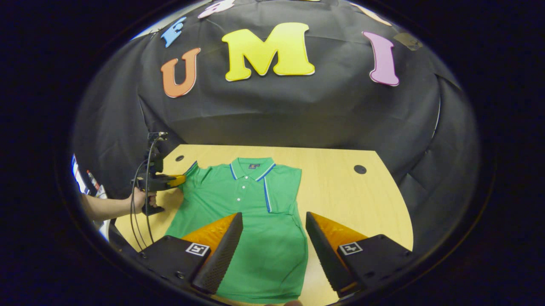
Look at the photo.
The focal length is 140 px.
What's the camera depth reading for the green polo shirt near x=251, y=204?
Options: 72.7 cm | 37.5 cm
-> 37.5 cm
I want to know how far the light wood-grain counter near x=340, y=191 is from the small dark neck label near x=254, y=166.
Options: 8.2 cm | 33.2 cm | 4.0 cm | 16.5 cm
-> 33.2 cm
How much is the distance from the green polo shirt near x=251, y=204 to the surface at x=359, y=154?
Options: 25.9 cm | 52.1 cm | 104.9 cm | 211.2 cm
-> 52.1 cm
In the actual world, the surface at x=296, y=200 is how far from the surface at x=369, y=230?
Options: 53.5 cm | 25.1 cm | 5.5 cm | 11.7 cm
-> 25.1 cm
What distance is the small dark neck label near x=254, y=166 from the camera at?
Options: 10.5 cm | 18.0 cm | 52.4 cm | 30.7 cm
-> 52.4 cm
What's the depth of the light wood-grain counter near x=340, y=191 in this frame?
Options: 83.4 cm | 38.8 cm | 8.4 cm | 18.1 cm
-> 38.8 cm
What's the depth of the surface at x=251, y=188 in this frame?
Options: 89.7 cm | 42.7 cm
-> 42.7 cm
